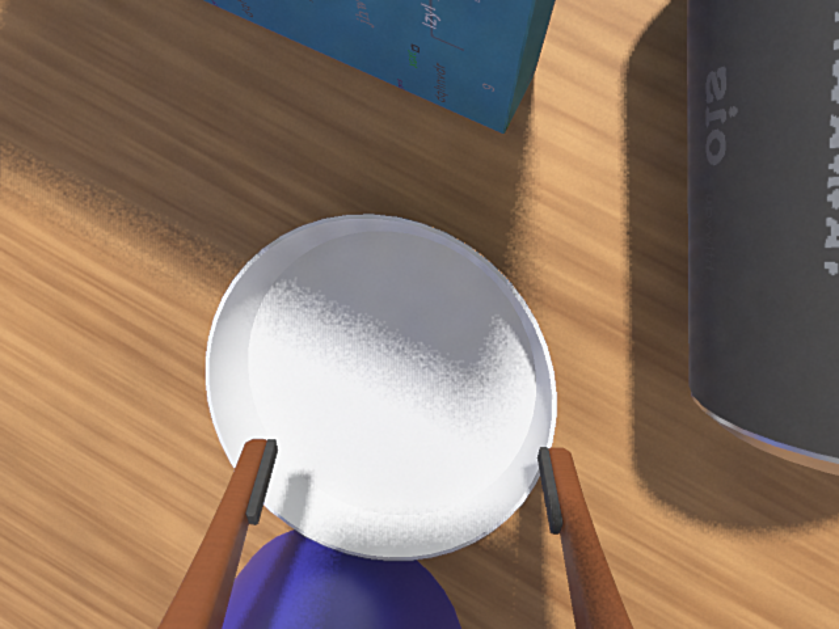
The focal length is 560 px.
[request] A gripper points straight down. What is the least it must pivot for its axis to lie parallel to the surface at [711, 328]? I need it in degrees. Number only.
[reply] 14
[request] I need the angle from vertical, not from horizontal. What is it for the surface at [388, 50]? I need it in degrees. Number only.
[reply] 22
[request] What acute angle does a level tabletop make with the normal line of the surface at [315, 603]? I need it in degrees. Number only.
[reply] 0
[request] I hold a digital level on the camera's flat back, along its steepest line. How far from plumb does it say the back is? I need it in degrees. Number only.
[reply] 73
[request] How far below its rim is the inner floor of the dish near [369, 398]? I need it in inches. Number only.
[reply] 0.6
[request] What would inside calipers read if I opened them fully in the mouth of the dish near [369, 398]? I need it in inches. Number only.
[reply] 4.0
